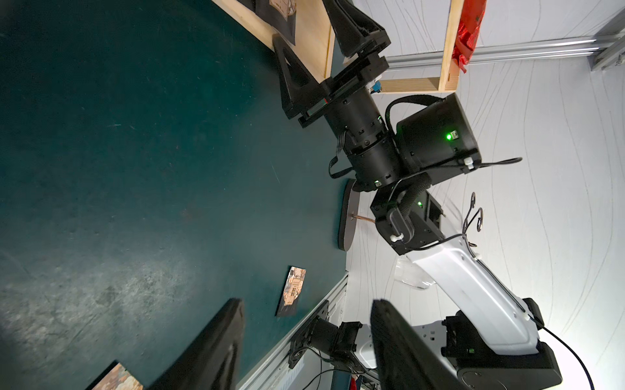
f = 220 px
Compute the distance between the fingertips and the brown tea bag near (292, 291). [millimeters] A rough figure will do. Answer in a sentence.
I estimate 381 mm.
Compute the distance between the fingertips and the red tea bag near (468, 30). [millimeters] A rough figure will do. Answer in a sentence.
I estimate 320 mm.
